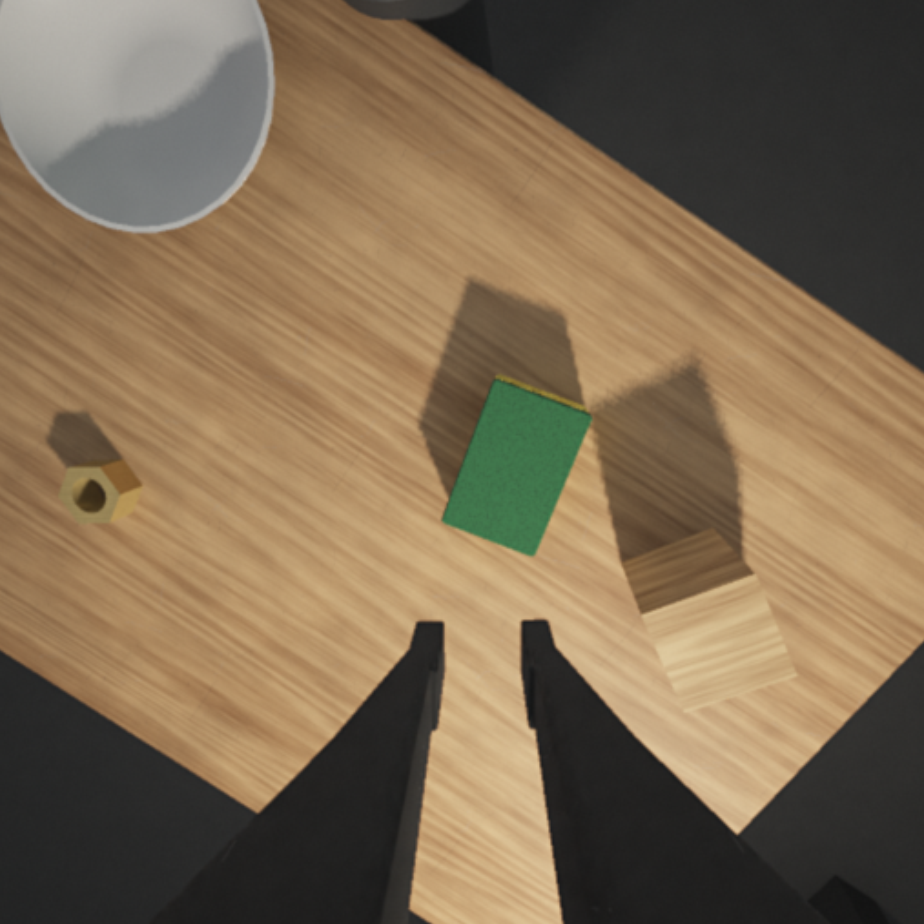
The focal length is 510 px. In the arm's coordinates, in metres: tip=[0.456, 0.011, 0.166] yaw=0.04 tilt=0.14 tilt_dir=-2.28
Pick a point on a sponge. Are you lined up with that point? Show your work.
Sponge: at (516, 465)
Where the gripper would land: (508, 466)
Offset right in the picture ≈ 0.004 m
Offset up in the picture ≈ 0.001 m
Picture right, in the arm's axes = (cos(yaw), sin(yaw)) = (cos(0.04), sin(0.04)) = (0.999, 0.040)
Picture up, in the arm's axes = (-sin(yaw), cos(yaw)) = (-0.040, 0.999)
Move = offset right × picture right + offset up × picture up = 0.004 × (0.999, 0.040) + 0.001 × (-0.040, 0.999) = (0.004, 0.001) m
New position = tip + move = (0.456, 0.011) + (0.004, 0.001) = (0.460, 0.012) m
Distance to move = √(0.004² + 0.001²) = 0.004 m
Lined up (within 0.02 m)? 0.004 < 0.02, so yes
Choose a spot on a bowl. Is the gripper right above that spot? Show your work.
Bowl: at (132, 66)
Where the gripper would land: (508, 466)
Offset right in the picture ≈ -0.227 m
Offset up in the picture ≈ 0.235 m
Picture right, in the arm's axes = (cos(yaw), sin(yaw)) = (cos(0.04), sin(0.04)) = (0.999, 0.040)
Picture up, in the arm's axes = (-sin(yaw), cos(yaw)) = (-0.040, 0.999)
Move = offset right × picture right + offset up × picture up = -0.227 × (0.999, 0.040) + 0.235 × (-0.040, 0.999) = (-0.236, 0.226) m
New position = tip + move = (0.456, 0.011) + (-0.236, 0.226) = (0.220, 0.237) m
Distance to move = √((-0.236)² + 0.226²) = 0.327 m
Lined up (within 0.02 m)? 0.327 ≥ 0.02, so no
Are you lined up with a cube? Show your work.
Cube: at (708, 620)
Where the gripper would land: (508, 466)
Offset right in the picture ≈ 0.107 m
Offset up in the picture ≈ -0.074 m
Picture right, in the arm's axes = (cos(yaw), sin(yaw)) = (cos(0.04), sin(0.04)) = (0.999, 0.040)
Picture up, in the arm's axes = (-sin(yaw), cos(yaw)) = (-0.040, 0.999)
Move = offset right × picture right + offset up × picture up = 0.107 × (0.999, 0.040) + (-0.074) × (-0.040, 0.999) = (0.110, -0.070) m
New position = tip + move = (0.456, 0.011) + (0.110, -0.070) = (0.566, -0.059) m
Distance to move = √(0.110² + (-0.070)²) = 0.130 m
Lined up (within 0.02 m)? 0.130 ≥ 0.02, so no
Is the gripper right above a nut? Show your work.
Nut: at (90, 496)
Where the gripper would land: (508, 466)
Offset right in the picture ≈ -0.289 m
Offset up in the picture ≈ -0.032 m
Picture right, in the arm's axes = (cos(yaw), sin(yaw)) = (cos(0.04), sin(0.04)) = (0.999, 0.040)
Picture up, in the arm's axes = (-sin(yaw), cos(yaw)) = (-0.040, 0.999)
Move = offset right × picture right + offset up × picture up = -0.289 × (0.999, 0.040) + (-0.032) × (-0.040, 0.999) = (-0.287, -0.044) m
New position = tip + move = (0.456, 0.011) + (-0.287, -0.044) = (0.169, -0.033) m
Distance to move = √((-0.287)² + (-0.044)²) = 0.290 m
Lined up (within 0.02 m)? 0.290 ≥ 0.02, so no
